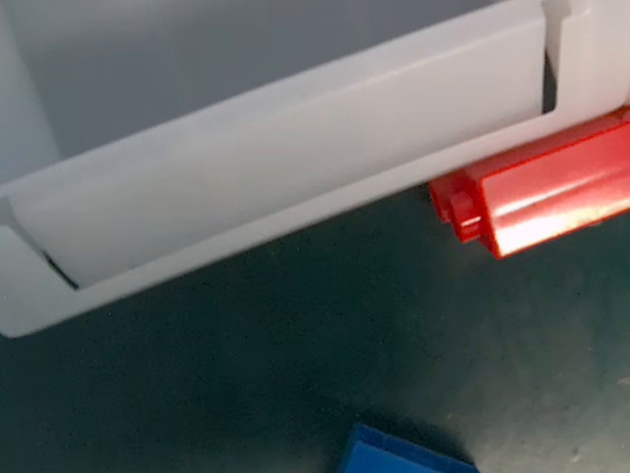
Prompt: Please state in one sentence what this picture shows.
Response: The picture shows part of a pale plastic container on a dark surface, with a red block beside it and part of a blue object at the bottom edge.

Prompt: Tell me the distance from the camera to the flat red brick seen at x=564, y=178. Use centimetres. Just the number.
Response: 11.8

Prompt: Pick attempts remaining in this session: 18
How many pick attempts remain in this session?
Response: 18 pick attempts

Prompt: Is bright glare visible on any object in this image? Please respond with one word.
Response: Yes

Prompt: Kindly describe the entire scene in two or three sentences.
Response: A whitish plastic container with a grey interior extends across the upper part of the view, resting on a dark greenish surface. A glossy red block with a small protrusion on its end lies next to the container on the right. A blue object is partly visible at the bottom edge.

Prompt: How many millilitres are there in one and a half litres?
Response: There are 1,500 millilitres in one and a half litres.

